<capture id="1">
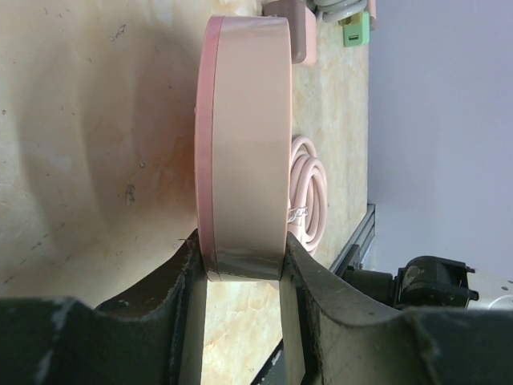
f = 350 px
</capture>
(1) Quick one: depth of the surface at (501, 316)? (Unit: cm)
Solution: Maybe 3.4 centimeters.
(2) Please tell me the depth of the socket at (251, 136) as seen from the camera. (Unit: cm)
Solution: Roughly 9.9 centimeters.
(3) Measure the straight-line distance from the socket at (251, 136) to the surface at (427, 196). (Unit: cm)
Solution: Best guess: 70.5 centimeters.
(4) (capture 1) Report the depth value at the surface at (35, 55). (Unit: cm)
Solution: 10.5 centimeters.
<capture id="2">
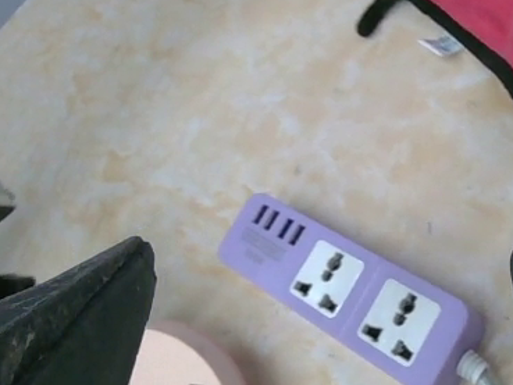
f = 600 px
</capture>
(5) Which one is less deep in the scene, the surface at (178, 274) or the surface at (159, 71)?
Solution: The surface at (178, 274) sits closer.
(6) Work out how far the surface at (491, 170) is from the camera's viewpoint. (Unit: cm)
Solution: The depth is 32.7 centimeters.
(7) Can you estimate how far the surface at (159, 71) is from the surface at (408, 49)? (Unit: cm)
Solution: Around 23.1 centimeters.
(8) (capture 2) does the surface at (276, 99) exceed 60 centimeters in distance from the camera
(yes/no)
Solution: no
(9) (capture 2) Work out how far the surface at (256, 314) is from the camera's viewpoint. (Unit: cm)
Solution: Roughly 37.8 centimeters from the viewpoint.
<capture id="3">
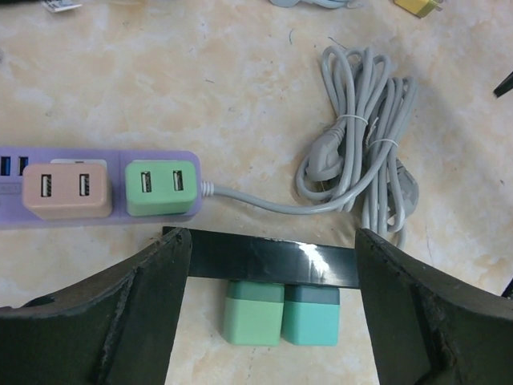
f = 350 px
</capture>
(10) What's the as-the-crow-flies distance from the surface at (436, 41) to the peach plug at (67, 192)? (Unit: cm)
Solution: About 43.9 centimeters apart.
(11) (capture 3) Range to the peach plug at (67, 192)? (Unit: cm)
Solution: It's about 18.8 centimeters away.
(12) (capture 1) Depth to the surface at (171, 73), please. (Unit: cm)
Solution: 16.3 centimeters.
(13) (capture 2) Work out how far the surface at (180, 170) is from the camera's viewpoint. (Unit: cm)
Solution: 46.9 centimeters.
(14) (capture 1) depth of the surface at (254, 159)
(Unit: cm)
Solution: I'd estimate 10.0 centimeters.
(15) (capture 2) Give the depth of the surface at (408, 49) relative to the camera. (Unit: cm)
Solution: I'd say 39.4 centimeters.
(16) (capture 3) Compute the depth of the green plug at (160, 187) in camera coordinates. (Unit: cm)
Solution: Roughly 20.2 centimeters from the viewpoint.
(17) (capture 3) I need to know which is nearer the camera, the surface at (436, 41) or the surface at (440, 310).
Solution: Should be the surface at (440, 310).
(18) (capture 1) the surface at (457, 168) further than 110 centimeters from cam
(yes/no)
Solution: no
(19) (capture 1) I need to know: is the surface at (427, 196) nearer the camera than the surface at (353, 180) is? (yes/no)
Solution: no
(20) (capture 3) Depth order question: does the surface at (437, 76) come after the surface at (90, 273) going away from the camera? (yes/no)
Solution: yes
